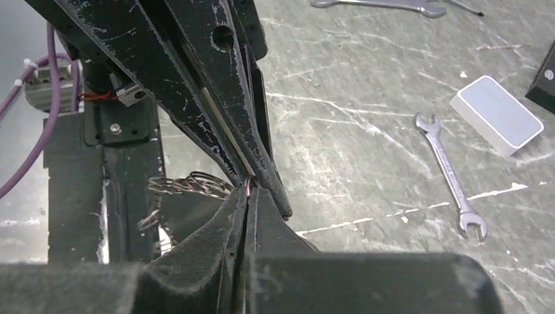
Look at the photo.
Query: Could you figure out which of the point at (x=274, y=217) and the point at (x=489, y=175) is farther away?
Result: the point at (x=489, y=175)
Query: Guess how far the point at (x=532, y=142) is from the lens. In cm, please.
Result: 54.3 centimeters
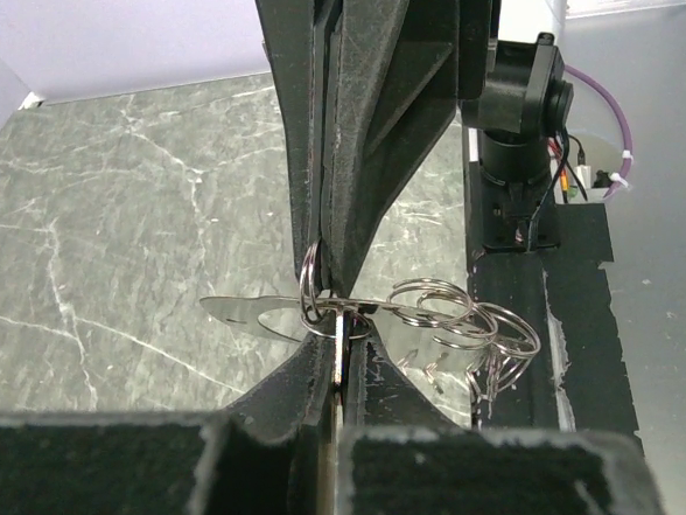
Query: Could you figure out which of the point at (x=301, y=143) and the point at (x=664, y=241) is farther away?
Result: the point at (x=664, y=241)
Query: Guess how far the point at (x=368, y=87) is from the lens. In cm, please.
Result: 11.7 centimeters
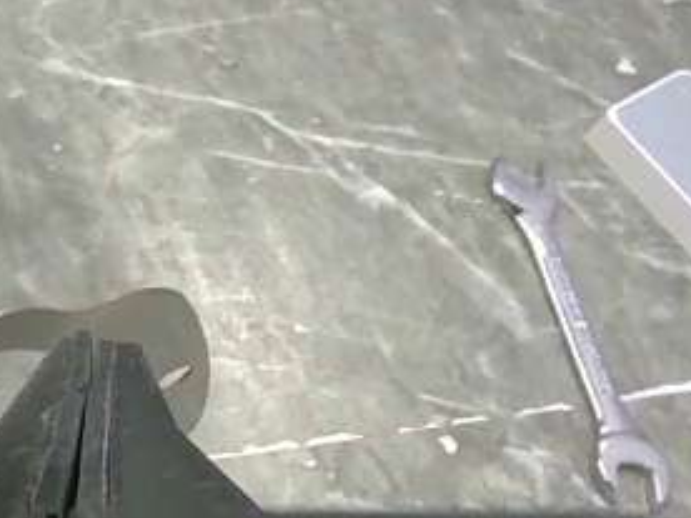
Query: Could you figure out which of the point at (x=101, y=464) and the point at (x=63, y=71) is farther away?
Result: the point at (x=63, y=71)
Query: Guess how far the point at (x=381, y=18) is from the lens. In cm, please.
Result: 57.4 centimeters
